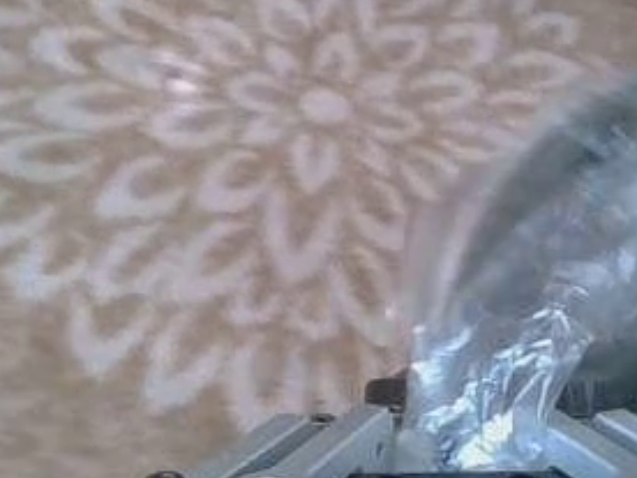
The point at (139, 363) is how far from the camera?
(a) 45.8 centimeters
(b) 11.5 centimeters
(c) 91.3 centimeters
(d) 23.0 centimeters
(a)
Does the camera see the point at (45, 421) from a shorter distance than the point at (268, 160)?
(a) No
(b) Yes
(b)
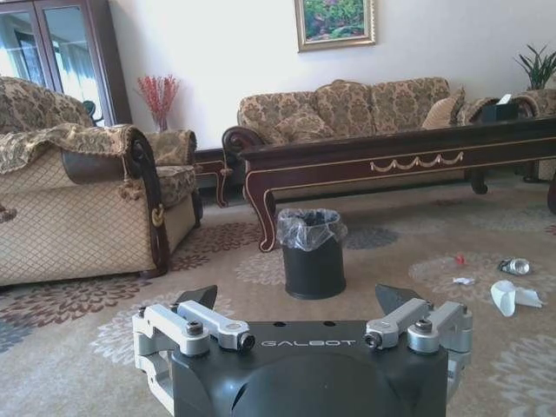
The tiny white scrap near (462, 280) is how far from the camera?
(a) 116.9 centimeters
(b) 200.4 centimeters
(a)
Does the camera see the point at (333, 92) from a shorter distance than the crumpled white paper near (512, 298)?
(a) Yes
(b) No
(b)
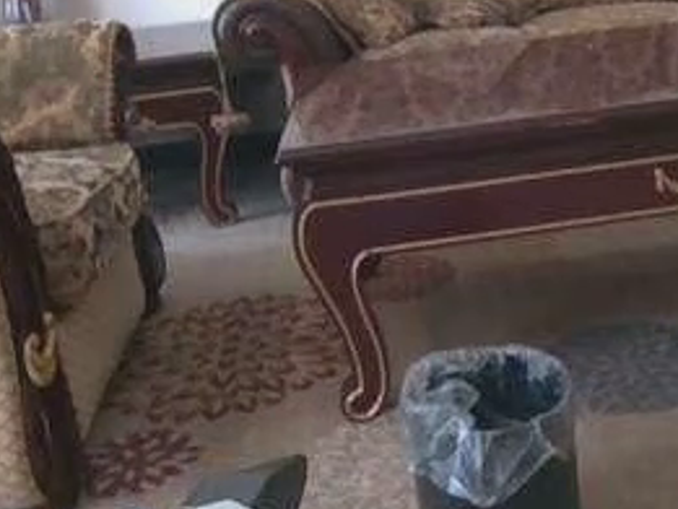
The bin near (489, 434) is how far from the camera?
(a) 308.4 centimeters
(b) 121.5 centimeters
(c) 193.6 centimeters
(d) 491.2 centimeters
(b)
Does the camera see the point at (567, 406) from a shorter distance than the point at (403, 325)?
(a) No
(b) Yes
(b)
